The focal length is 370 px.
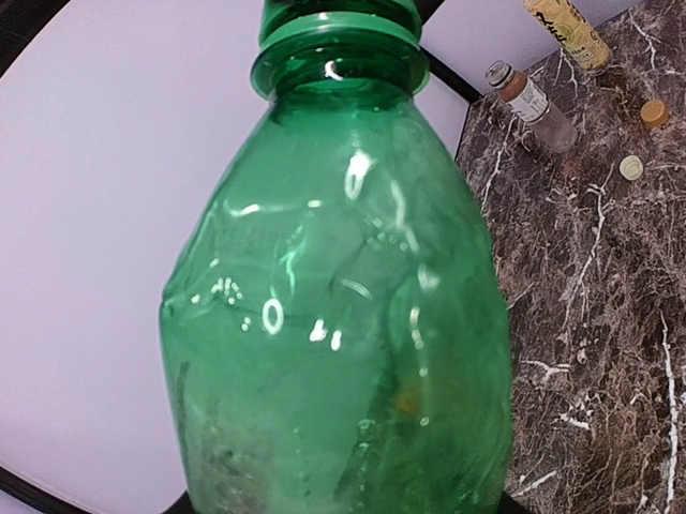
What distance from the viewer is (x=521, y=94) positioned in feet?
1.380

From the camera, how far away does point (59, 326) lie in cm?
47.1

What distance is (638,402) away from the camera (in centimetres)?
23.5

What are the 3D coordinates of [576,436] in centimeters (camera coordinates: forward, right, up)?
(27.7, 23.7, -17.4)

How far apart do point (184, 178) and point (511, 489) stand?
25.63 inches

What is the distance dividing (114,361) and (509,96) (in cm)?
71.0

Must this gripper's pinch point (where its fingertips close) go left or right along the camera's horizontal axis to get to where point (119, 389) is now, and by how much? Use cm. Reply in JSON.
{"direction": "left", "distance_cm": 34.8}

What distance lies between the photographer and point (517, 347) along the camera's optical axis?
40.7 cm

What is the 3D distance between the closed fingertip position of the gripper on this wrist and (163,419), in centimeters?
55.1

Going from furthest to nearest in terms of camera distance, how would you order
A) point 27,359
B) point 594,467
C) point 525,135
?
point 525,135, point 27,359, point 594,467

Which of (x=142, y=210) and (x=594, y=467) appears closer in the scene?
(x=594, y=467)

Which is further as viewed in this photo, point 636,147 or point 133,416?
point 133,416

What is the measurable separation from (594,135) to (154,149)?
2.315ft

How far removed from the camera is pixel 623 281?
30.7 centimetres

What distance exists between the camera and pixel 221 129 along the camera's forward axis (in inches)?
24.52

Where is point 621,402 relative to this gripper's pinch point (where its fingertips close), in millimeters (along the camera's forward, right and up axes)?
(159, 265, -80)

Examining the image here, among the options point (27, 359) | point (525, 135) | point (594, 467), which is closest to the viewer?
point (594, 467)

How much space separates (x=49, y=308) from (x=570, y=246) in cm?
76.5

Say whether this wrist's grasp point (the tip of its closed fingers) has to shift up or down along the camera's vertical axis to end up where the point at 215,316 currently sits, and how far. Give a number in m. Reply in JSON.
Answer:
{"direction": "up", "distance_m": 0.046}

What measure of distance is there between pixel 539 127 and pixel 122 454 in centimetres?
82.8

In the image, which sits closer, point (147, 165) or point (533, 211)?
point (533, 211)

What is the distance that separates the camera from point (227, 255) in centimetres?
5.1

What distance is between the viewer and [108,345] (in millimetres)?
502

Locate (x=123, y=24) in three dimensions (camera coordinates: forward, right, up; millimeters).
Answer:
(558, -428, 477)

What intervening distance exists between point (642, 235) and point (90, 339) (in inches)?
30.15

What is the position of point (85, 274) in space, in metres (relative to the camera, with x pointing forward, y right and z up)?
(0.501, -0.402, -0.026)

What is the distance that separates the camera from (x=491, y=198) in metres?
0.595
